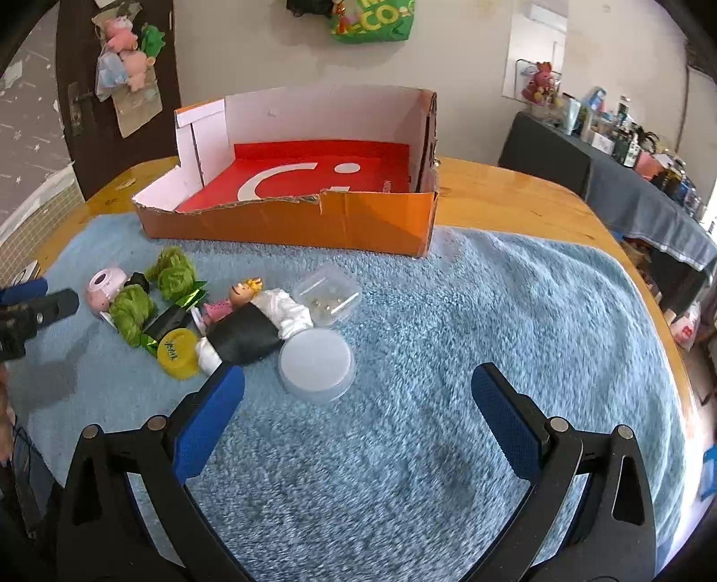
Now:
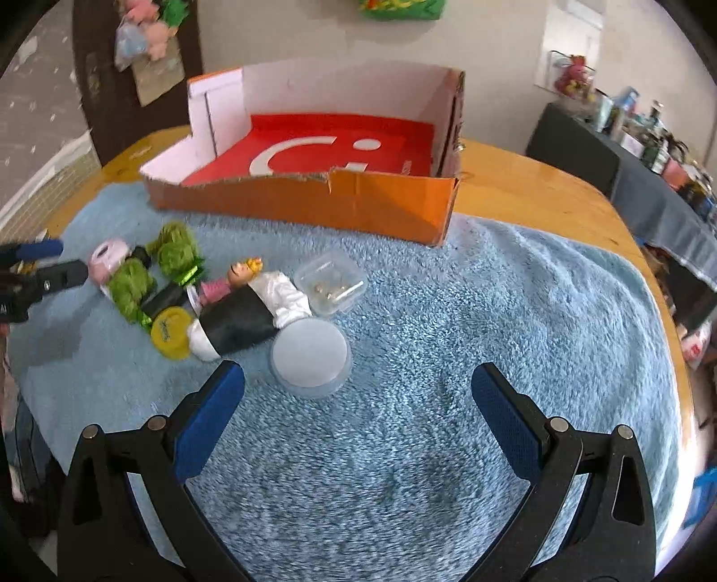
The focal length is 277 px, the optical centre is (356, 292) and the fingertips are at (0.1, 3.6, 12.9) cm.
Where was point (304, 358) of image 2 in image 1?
[311, 366]
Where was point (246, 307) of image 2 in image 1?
[249, 323]
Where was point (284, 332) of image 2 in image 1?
[289, 343]
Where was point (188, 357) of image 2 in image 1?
[197, 374]
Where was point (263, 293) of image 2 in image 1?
[266, 308]
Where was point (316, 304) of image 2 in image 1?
[316, 316]
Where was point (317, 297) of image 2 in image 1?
[316, 309]
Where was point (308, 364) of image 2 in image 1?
[315, 371]
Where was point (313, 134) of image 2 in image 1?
[295, 161]
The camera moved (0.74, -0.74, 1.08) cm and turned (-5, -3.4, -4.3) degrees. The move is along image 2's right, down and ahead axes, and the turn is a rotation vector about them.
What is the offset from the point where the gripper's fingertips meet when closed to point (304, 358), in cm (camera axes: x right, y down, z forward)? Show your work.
In image 1: (311, 366)
Lens distortion: small
With the camera's turn undone = (311, 366) rotated by (5, 3.4, 4.3) degrees = (324, 337)
Disparity in y = 337 - 358 = -21 px
Pixels from centre = 337 - 292 = 45 px
Depth = (focal length · move down - pixels from centre · move ahead) / disparity = (277 · (-0.74) - 45 · 1.08) / (-21) = (-204.98 - 48.6) / (-21) = -253.58 / (-21) = 12.1 cm
Right of the camera = (x - centre x) · depth / focal length = (304 - 356) · 12.1 / 277 = -2.3 cm
Down from the camera = (y - centre y) · depth / focal length = (358 - 292) · 12.1 / 277 = 2.9 cm
Offset = (right, down, depth) - fingertips = (-2.3, 2.9, 12.1) - (0.1, 3.6, 12.9) = (-2.4, -0.7, -0.8) cm
Between the fingers? maybe
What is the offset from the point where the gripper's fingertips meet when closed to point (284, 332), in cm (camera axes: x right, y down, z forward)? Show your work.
In image 1: (289, 343)
Lens distortion: small
With the camera's turn undone = (289, 343) rotated by (5, 3.4, 4.3) degrees = (304, 313)
Disparity in x = 304 - 284 = 20 px
Pixels from centre = 304 - 356 = -52 px
Depth = (focal length · move right - pixels from centre · move ahead) / disparity = (277 · 0.74 - (-52) · 1.08) / 20 = (204.98 - (-56.16)) / 20 = 261.14 / 20 = 13.1 cm
Right of the camera = (x - centre x) · depth / focal length = (284 - 356) · 13.1 / 277 = -3.4 cm
Down from the camera = (y - centre y) · depth / focal length = (332 - 292) · 13.1 / 277 = 1.9 cm
Offset = (right, down, depth) - fingertips = (-3.4, 1.9, 13.1) - (0.1, 3.6, 12.9) = (-3.5, -1.7, 0.2) cm
Between the fingers? maybe
